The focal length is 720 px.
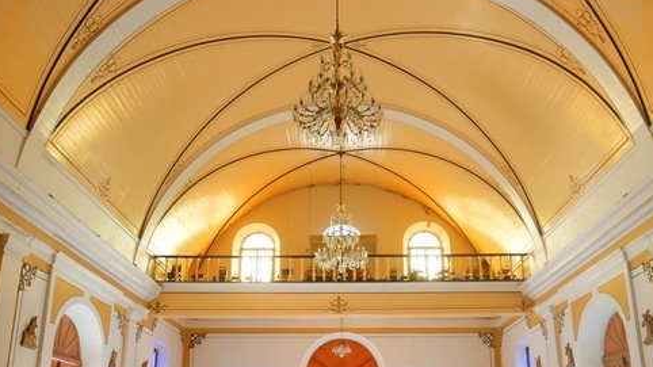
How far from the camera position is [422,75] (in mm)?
13122

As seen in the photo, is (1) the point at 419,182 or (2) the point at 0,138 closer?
(2) the point at 0,138

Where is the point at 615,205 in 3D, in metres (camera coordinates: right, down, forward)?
(4.32, 0.32, 10.68)

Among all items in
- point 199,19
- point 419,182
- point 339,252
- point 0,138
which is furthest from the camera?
point 419,182

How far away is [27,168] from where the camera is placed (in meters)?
9.67

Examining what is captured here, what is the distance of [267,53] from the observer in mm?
12520

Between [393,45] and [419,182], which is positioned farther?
[419,182]

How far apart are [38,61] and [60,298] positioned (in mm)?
3963

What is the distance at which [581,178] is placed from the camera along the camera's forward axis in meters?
11.9

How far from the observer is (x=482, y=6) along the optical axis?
10.5 metres

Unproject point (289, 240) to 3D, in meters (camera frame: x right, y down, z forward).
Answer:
(-1.03, 1.57, 20.00)

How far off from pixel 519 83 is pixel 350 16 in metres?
2.99

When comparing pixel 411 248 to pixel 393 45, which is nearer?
pixel 393 45

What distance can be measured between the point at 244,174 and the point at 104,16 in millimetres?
8764

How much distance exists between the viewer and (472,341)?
20245 mm

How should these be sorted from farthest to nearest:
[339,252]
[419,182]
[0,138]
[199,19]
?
1. [419,182]
2. [339,252]
3. [199,19]
4. [0,138]

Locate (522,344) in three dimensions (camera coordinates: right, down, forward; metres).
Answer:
(4.86, 3.99, 17.90)

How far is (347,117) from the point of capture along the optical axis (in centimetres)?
804

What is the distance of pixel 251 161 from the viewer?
17510 millimetres

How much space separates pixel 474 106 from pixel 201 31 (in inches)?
207

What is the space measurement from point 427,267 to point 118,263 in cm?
926

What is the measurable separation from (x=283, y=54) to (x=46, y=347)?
19.9 ft

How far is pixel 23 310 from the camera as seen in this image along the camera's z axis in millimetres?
9964
